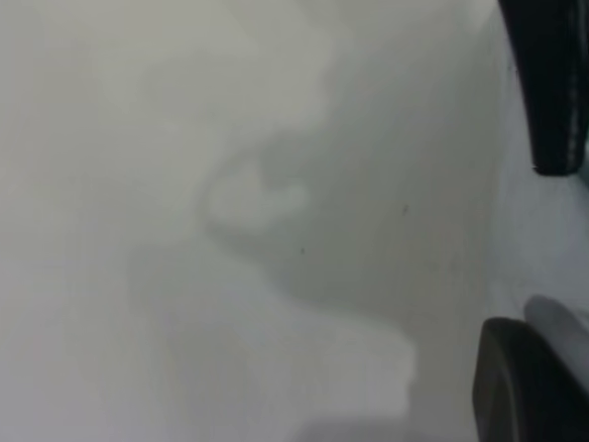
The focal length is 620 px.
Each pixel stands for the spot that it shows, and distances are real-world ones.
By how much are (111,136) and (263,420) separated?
0.15m

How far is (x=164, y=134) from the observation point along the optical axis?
0.30m

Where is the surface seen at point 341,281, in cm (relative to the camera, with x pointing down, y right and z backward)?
(2.5, 2.0, -26.0)

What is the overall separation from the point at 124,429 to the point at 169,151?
0.13 metres

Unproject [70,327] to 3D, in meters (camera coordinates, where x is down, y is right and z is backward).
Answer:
(0.046, -0.098, -0.272)

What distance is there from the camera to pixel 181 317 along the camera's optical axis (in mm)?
265

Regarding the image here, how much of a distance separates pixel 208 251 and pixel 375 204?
3.03 inches

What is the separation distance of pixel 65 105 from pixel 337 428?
0.678ft

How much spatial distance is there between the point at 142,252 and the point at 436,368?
0.447 feet

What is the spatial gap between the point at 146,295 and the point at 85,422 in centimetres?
5.6

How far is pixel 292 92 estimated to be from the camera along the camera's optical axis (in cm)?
29.8

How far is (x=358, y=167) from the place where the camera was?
278 mm

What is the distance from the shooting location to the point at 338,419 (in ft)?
0.79

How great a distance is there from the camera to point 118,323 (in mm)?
269

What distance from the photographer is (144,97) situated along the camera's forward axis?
311 mm

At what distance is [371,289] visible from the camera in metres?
0.26

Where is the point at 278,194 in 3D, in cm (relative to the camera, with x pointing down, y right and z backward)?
(-1.2, -0.7, -27.9)

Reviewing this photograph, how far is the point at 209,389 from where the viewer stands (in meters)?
0.25
